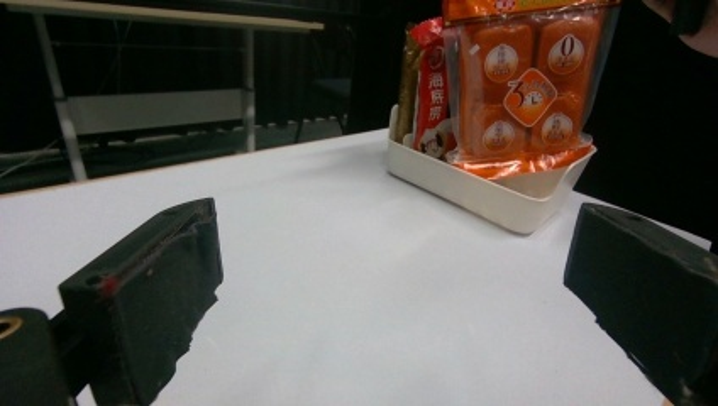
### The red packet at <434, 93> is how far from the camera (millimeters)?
It's roughly 442 mm from the lens.

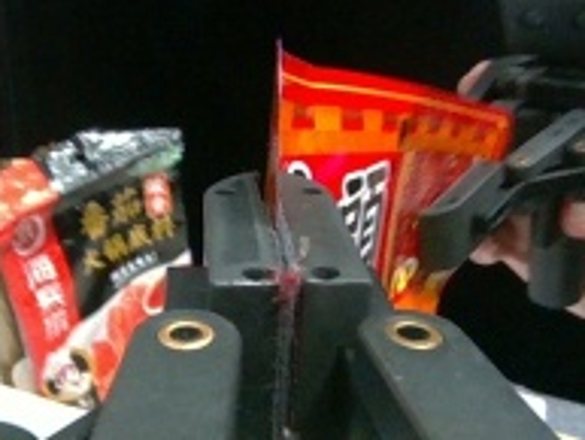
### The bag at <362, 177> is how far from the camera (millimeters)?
It's roughly 176 mm from the lens.

